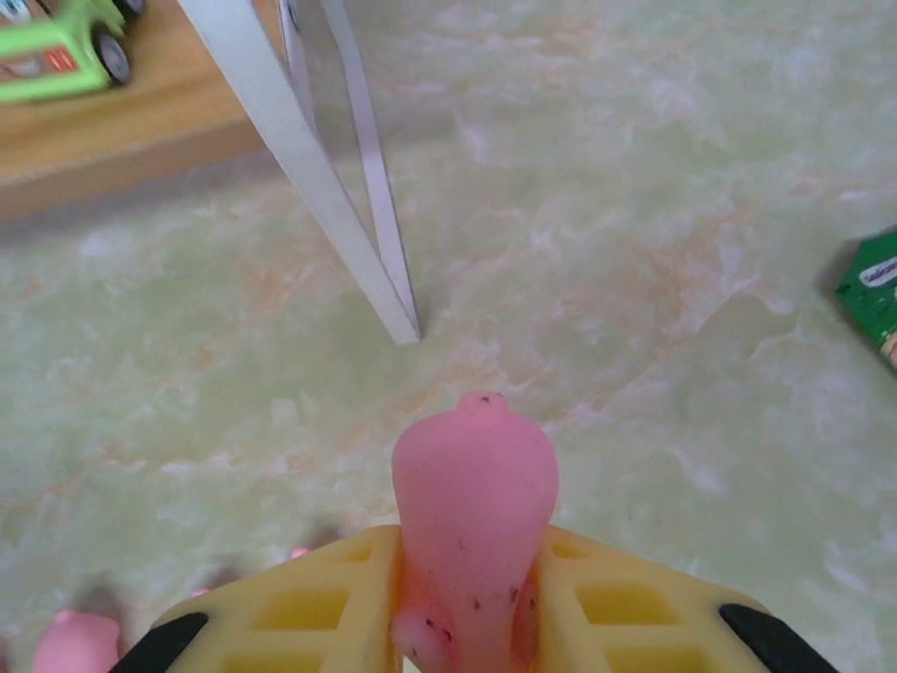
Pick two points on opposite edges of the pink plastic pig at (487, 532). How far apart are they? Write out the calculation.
Physical span ≈ 2.0 cm
Opposite edges: (402, 532), (543, 533)
Apparent span = sqrt((543 - 402)^2 + (533 - 532)^2) = 141 px
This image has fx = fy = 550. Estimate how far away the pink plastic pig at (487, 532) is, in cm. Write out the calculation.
Depth = focal length * physical span / apparent span = 550 * 2.0 / 141 = 7.8 cm
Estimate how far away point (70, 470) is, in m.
0.272
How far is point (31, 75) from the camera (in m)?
0.122
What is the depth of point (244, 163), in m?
0.328
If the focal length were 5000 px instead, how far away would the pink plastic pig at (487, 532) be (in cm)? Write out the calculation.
Depth = focal length * physical span / apparent span = 5000 * 2.0 / 141 = 70.9 cm
